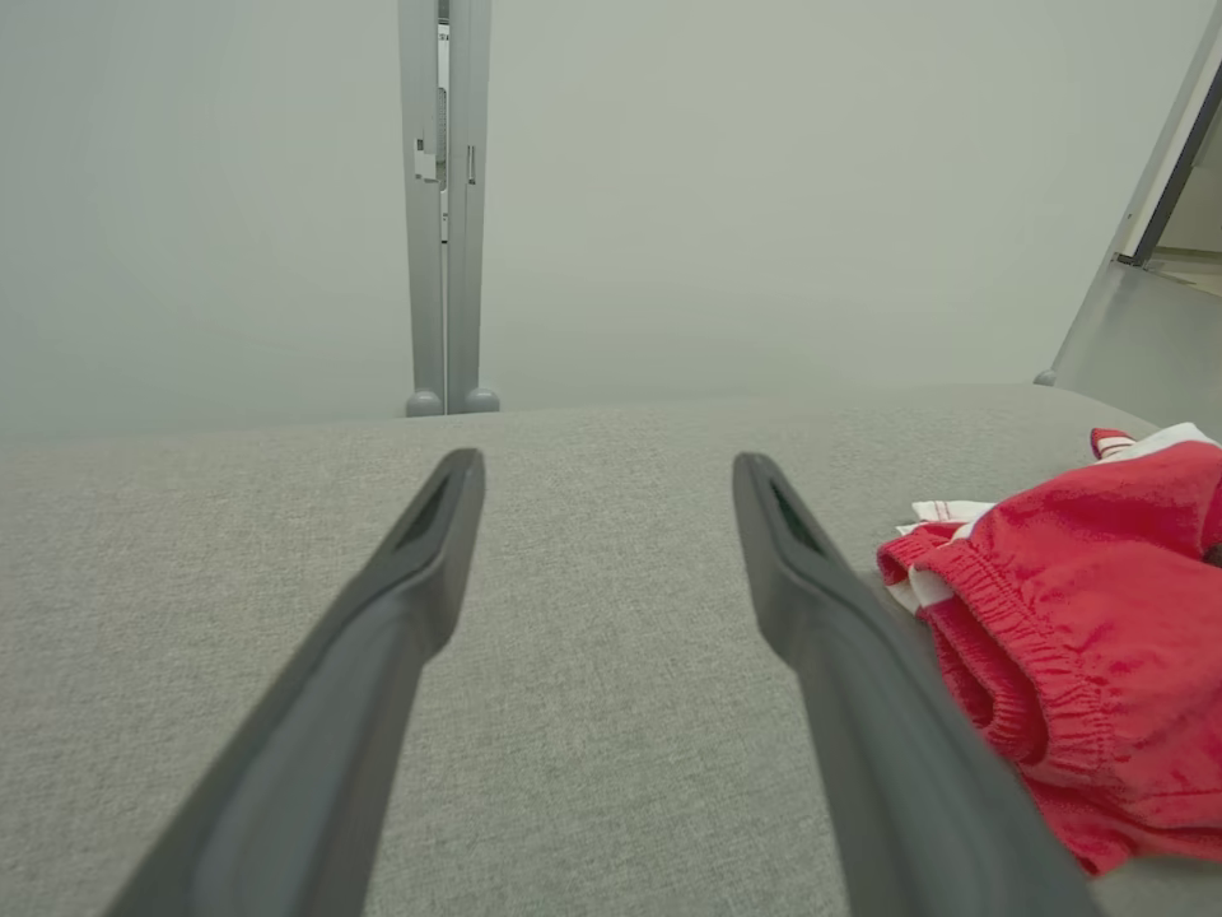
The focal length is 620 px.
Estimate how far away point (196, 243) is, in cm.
56.9
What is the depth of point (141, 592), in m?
0.25
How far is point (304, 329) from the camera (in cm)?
63.6
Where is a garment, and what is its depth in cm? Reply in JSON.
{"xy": [1181, 702], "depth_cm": 19.4}
